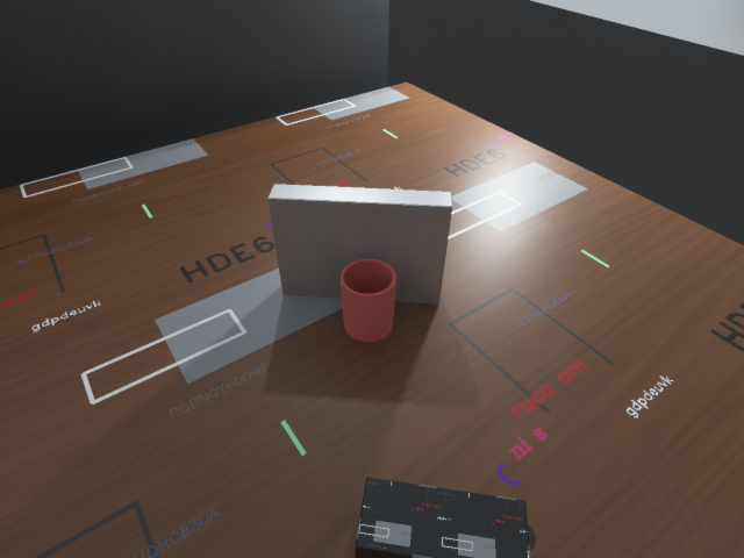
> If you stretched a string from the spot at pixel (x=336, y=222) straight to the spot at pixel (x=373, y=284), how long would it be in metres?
0.071
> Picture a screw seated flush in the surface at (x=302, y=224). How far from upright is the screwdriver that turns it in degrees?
90
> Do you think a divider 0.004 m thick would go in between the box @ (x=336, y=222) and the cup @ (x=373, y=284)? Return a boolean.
True
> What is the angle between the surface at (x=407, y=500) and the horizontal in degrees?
0
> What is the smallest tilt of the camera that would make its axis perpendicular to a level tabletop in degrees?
48
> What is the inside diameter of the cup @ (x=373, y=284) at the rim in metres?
0.043
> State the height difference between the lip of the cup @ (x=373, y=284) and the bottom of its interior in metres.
0.051
